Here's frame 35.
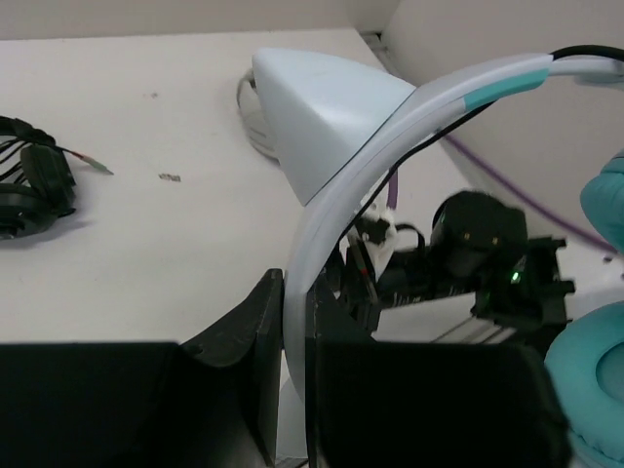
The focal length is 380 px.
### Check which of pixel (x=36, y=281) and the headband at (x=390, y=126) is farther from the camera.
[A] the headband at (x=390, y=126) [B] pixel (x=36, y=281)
[B] pixel (x=36, y=281)

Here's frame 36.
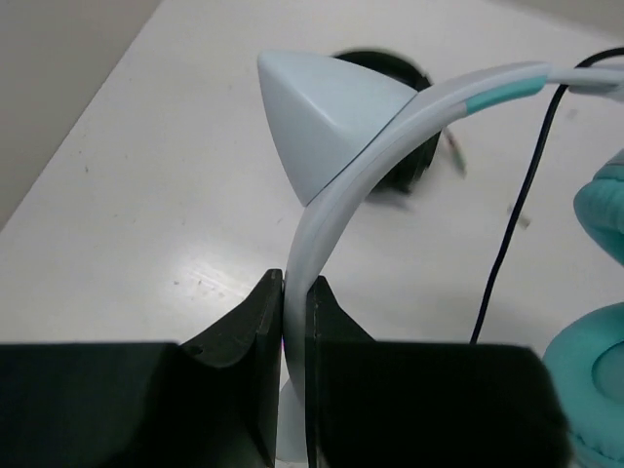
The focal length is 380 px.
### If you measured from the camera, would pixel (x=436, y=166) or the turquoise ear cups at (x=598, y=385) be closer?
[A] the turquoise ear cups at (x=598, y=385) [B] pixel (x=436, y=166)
[A] the turquoise ear cups at (x=598, y=385)

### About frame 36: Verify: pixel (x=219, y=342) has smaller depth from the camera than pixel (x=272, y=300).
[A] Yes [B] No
[A] Yes

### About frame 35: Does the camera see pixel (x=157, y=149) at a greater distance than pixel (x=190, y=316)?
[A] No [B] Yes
[B] Yes

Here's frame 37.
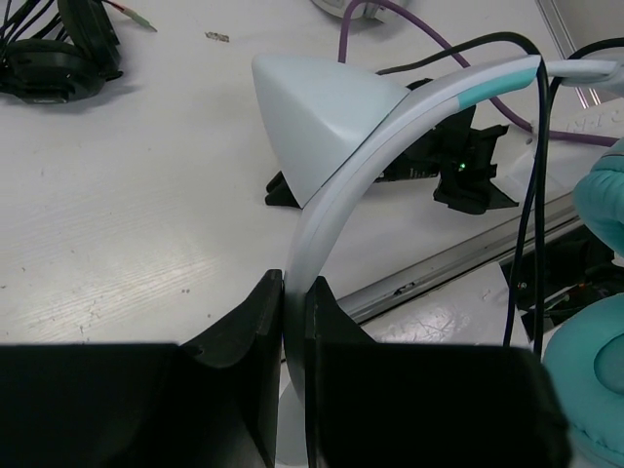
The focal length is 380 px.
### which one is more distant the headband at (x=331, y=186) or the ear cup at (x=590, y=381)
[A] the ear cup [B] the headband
[A] the ear cup

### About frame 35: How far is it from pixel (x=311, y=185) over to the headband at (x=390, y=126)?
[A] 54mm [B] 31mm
[B] 31mm

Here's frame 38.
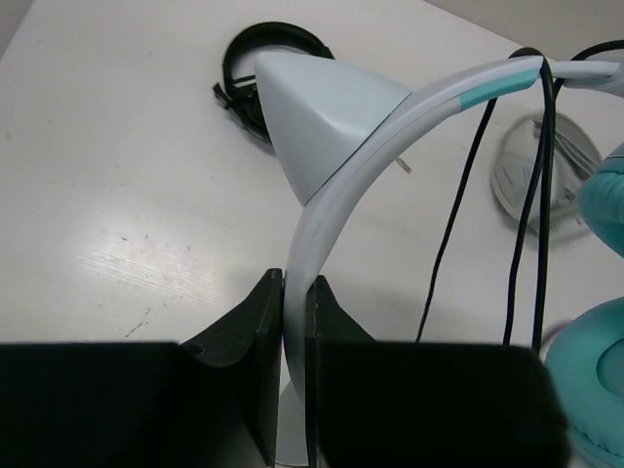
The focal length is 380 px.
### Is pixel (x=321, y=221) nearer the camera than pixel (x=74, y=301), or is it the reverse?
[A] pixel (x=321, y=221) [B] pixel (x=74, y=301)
[A] pixel (x=321, y=221)

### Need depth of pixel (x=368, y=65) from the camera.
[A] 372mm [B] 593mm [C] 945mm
[B] 593mm

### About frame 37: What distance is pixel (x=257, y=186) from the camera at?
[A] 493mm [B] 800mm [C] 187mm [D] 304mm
[A] 493mm

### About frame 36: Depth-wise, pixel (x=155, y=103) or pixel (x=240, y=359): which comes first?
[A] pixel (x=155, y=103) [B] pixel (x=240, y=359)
[B] pixel (x=240, y=359)

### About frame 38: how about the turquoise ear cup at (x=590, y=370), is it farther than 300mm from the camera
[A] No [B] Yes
[A] No

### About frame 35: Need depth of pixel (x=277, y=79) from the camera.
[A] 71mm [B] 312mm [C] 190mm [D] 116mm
[D] 116mm

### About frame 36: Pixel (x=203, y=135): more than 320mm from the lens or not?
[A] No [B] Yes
[B] Yes

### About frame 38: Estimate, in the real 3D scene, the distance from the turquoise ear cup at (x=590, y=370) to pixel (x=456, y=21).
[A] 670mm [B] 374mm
[A] 670mm

